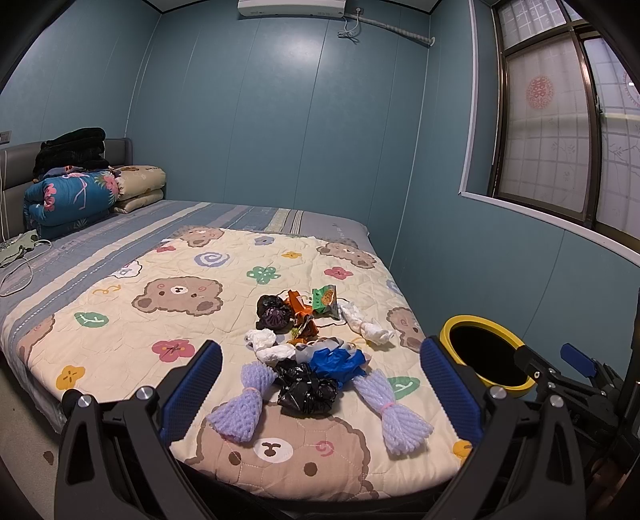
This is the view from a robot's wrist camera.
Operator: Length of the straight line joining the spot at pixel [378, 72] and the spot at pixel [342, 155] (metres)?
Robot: I get 0.80 meters.
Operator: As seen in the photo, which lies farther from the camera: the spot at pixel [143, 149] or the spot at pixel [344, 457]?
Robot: That would be the spot at pixel [143, 149].
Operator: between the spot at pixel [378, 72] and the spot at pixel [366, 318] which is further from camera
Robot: Looks like the spot at pixel [378, 72].
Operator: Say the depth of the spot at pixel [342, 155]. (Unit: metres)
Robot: Roughly 1.72 meters from the viewpoint.
